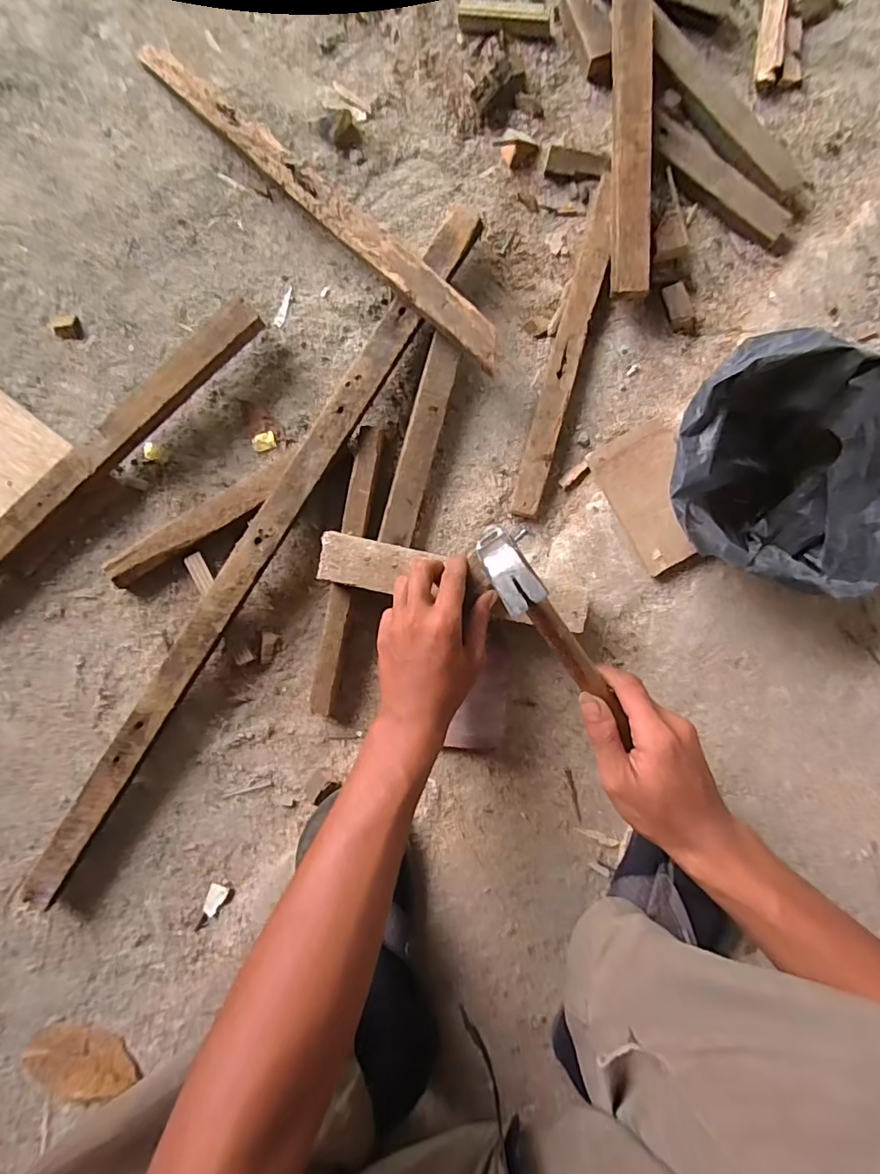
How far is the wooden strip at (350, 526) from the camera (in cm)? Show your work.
Edges: (374, 425), (319, 717)
Physical span ~ 29.1 cm
Apparent span = sqrt((374 - 319)**2 + (717 - 425)**2) = 297 px
Focal length ~ 520 px
Distance = focal length * physical span / apparent span = 520 * 29.1 / 297 = 50.9 cm
